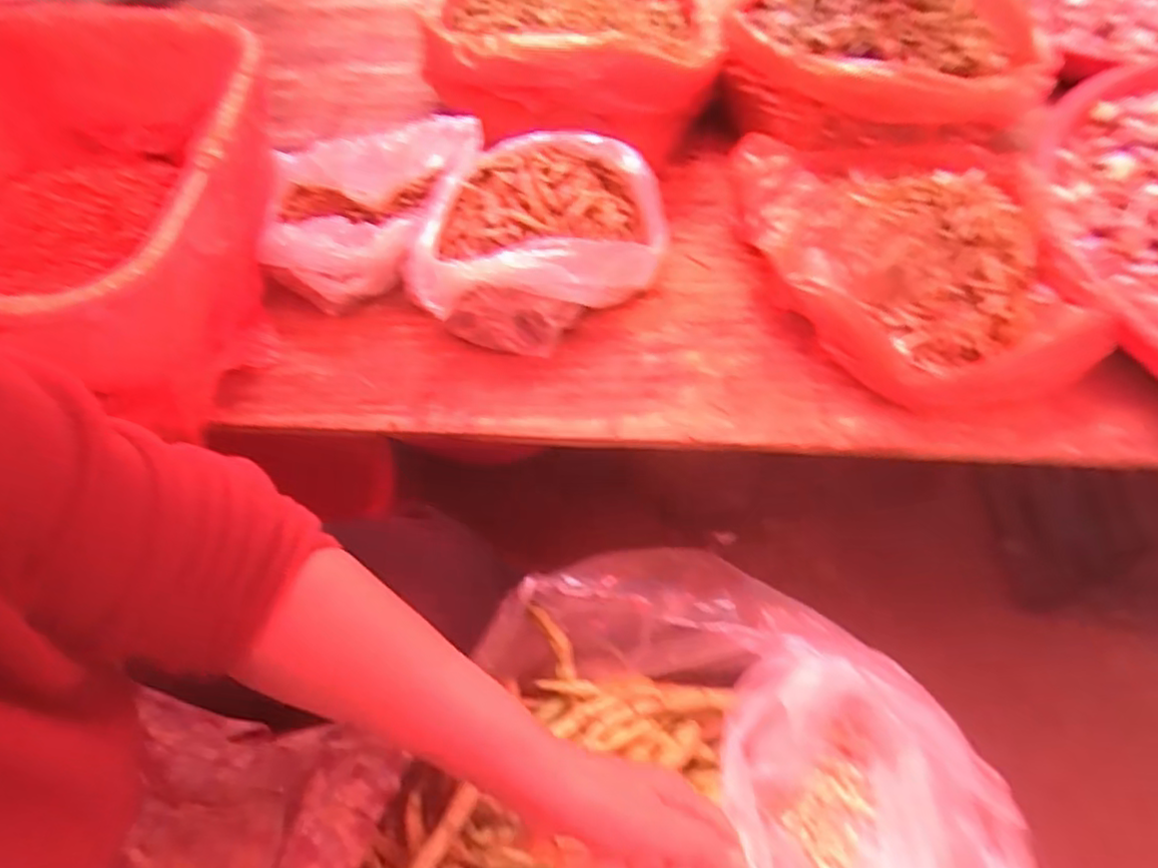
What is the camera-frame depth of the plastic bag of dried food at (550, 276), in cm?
60.7
